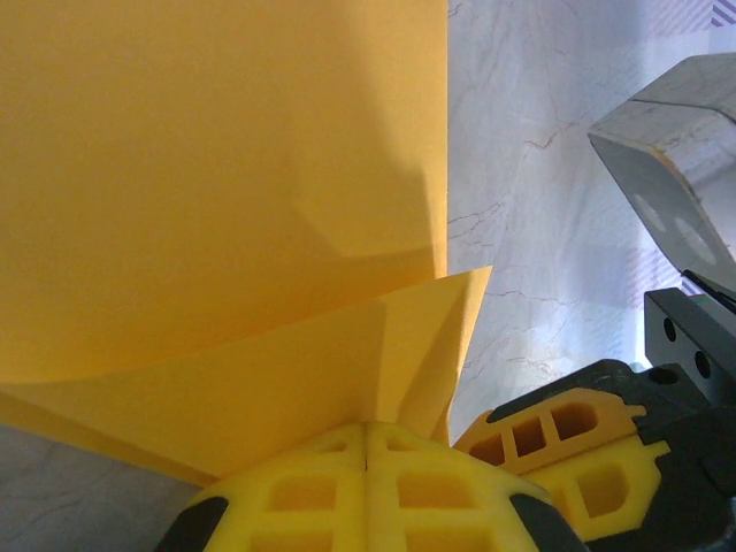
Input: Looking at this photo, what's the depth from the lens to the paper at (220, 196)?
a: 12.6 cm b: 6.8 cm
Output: b
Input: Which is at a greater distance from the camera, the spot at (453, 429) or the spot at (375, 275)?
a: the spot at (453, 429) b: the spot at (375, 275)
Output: a
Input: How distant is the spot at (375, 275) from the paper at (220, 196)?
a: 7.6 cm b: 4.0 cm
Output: b
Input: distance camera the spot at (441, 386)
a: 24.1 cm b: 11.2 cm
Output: b
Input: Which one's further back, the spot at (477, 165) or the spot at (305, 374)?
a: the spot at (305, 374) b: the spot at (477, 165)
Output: b
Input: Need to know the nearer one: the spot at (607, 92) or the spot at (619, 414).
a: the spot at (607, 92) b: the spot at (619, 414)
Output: b
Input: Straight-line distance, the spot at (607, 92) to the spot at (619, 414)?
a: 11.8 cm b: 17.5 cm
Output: b
